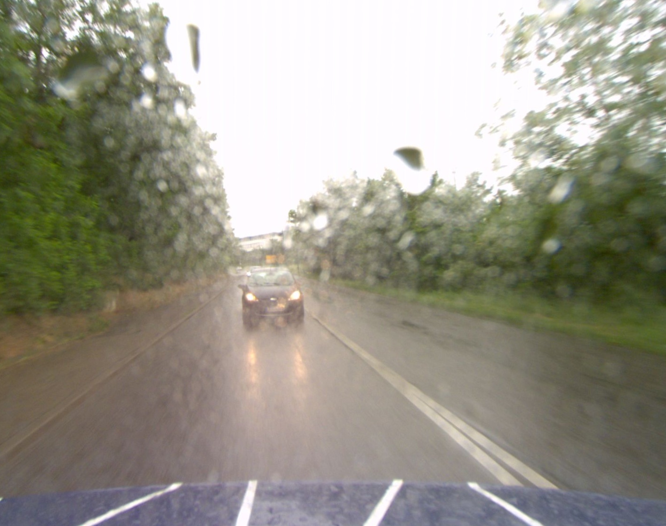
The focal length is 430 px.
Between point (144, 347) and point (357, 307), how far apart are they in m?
8.96

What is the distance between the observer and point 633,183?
10.7m

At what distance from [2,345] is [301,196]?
157ft

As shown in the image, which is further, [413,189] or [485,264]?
[413,189]

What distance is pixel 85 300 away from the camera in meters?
11.2

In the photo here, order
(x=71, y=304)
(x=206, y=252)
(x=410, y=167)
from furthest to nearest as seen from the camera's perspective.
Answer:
(x=206, y=252) → (x=410, y=167) → (x=71, y=304)

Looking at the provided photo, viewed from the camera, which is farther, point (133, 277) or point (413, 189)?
point (413, 189)

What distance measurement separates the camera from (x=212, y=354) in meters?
7.92

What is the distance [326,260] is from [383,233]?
20.9 meters

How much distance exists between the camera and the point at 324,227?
37.7m

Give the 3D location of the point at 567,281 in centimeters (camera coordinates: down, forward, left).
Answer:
(58, 1460, -688)

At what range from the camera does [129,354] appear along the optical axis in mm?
7528

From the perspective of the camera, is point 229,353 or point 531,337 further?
point 531,337

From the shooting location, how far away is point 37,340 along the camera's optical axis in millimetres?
7998

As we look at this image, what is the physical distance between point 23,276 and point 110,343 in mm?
2429

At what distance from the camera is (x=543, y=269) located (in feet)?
51.1

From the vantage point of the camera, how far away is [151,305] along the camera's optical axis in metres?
17.0

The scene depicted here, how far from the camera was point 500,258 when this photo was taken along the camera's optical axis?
52.9ft

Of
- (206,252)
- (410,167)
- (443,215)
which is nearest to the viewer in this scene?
(443,215)

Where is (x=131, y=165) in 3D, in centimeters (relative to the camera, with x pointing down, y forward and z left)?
(-337, 1380, 702)

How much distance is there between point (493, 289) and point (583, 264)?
2.97 meters

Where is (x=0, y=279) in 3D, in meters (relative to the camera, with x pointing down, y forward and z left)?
(0.31, 6.99, 6.21)

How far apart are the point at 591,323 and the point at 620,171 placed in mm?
3337
